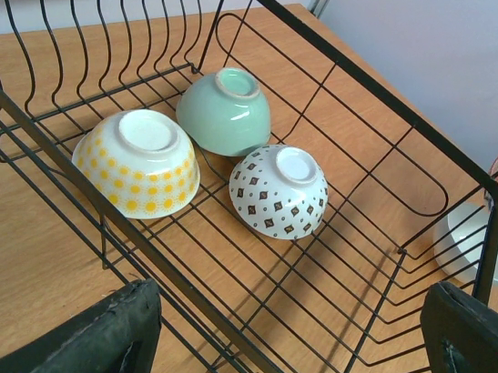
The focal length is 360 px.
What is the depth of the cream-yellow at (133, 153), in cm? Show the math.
True size ≈ 10.8 cm
Edges: (102, 121), (185, 205)
Apparent size = √((185 - 102)² + (205 - 121)²) = 118 px
Distance from the camera = focal length × true size / apparent size = 360 × 10.8 / 118 = 32.9 cm
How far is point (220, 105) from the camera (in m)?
0.391
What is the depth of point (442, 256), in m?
0.474
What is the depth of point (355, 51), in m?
0.845
